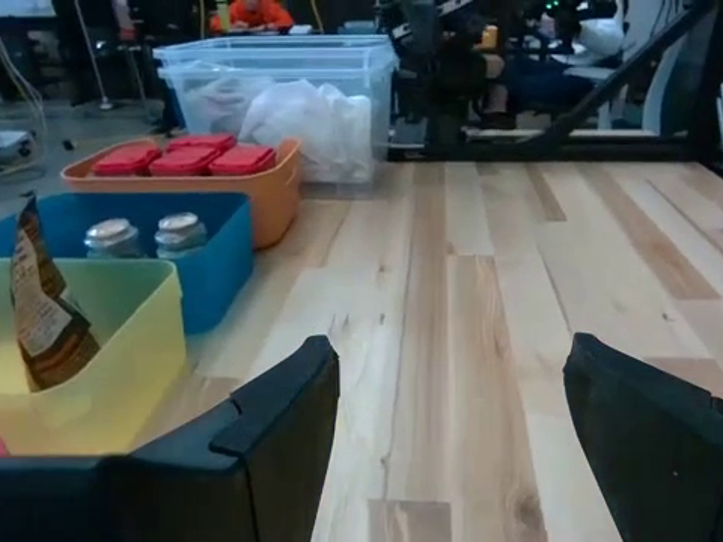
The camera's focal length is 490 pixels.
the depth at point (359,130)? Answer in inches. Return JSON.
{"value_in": 23.1}
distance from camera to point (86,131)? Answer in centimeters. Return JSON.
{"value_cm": 433.0}
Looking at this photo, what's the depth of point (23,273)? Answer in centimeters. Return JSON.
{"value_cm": 28.8}
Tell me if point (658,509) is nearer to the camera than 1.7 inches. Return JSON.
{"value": false}
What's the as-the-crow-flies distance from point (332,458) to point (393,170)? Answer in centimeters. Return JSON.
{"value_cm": 49.9}
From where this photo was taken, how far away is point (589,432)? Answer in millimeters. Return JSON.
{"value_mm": 89}
